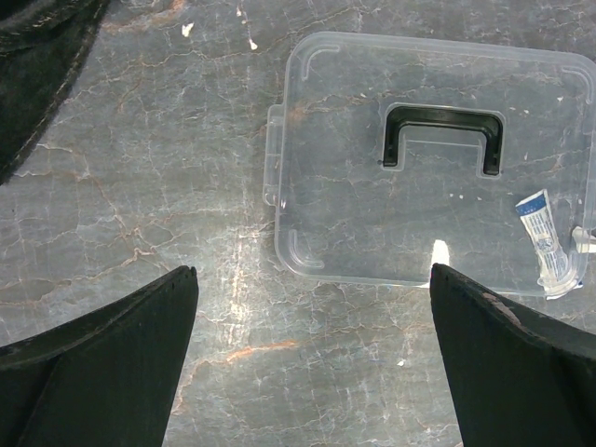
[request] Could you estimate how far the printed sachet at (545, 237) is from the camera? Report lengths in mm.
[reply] Its depth is about 281 millimeters.
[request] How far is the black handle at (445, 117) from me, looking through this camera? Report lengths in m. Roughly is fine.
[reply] The depth is 0.26 meters.
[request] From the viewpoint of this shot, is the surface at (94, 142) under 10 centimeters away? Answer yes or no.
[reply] No
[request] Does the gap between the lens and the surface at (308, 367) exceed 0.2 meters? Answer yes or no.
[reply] Yes
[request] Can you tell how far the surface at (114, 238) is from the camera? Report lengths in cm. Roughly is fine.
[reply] About 30 centimeters.
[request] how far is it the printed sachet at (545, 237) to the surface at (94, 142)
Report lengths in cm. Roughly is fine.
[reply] Straight line: 33 centimeters.
